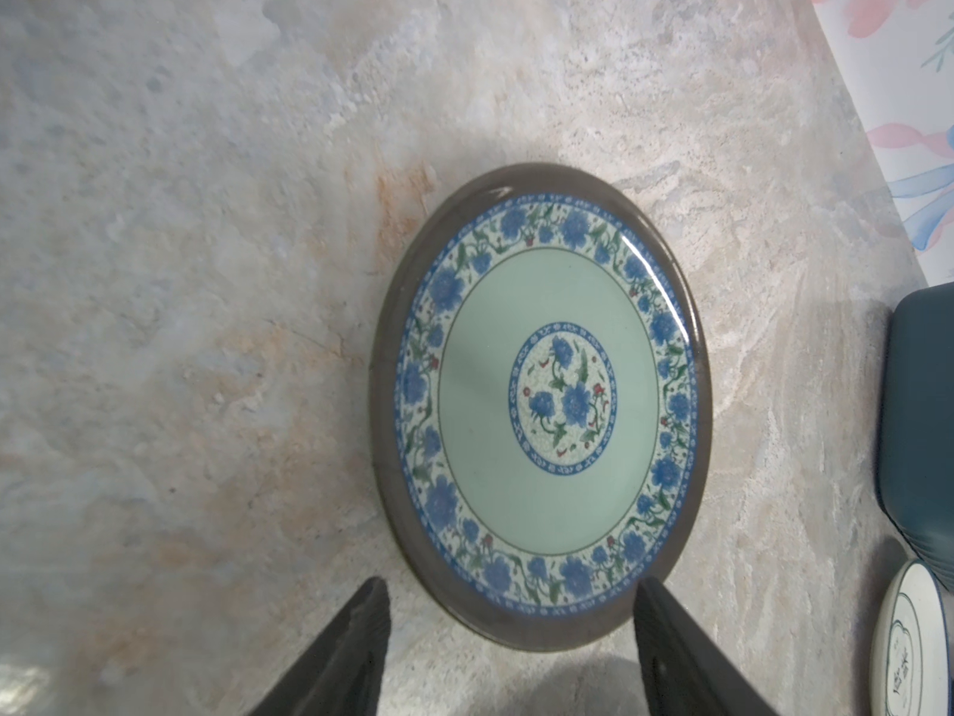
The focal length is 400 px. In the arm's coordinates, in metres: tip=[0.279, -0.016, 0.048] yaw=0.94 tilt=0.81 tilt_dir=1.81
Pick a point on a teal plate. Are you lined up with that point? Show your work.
Teal plate: pixel (542, 397)
Where the gripper would land, going straight down: (461, 554)
Offset right in the picture ≈ 0.034 m
Offset up in the picture ≈ 0.045 m
Picture right, in the arm's axes = (cos(yaw), sin(yaw)) = (cos(0.94), sin(0.94)) = (0.590, 0.808)
Picture up, in the arm's axes = (-sin(yaw), cos(yaw)) = (-0.808, 0.590)
Move = offset right * picture right + offset up * picture up = 0.034 * (0.590, 0.808) + 0.045 * (-0.808, 0.590) = (-0.016, 0.054) m
Target = tip + move = (0.279, -0.016) + (-0.016, 0.054) = (0.263, 0.038) m
Distance to move = sqrt((-0.016)^2 + 0.054^2) = 0.056 m
Lined up (within 0.02 m)? 0.056 >= 0.02, so no
